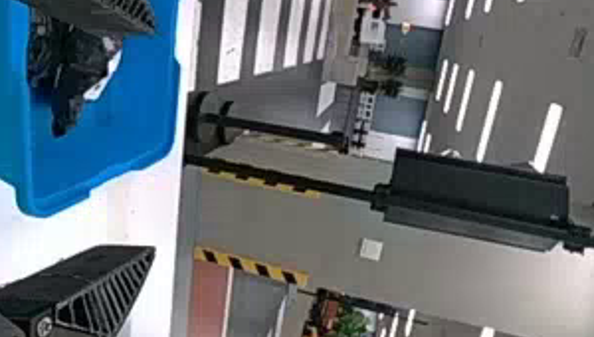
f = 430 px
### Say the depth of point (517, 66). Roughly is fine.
219 inches

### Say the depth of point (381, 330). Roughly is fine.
406 inches

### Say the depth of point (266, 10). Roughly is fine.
135 inches

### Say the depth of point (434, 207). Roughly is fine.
69 inches

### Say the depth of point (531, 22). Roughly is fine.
211 inches

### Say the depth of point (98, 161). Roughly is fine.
18 inches

